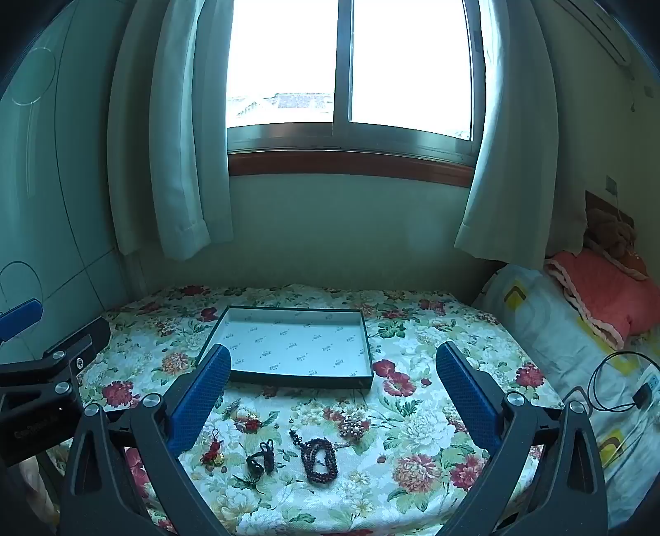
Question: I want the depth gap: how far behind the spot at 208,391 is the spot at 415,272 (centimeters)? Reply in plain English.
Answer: 75.7 cm more distance.

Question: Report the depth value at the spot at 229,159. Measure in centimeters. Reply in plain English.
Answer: I'd estimate 65.6 cm.

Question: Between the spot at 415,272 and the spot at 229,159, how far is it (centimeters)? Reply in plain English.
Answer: Estimated: 70.9 cm.

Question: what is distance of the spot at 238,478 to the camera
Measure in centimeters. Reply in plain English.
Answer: Somewhere near 24.9 cm.

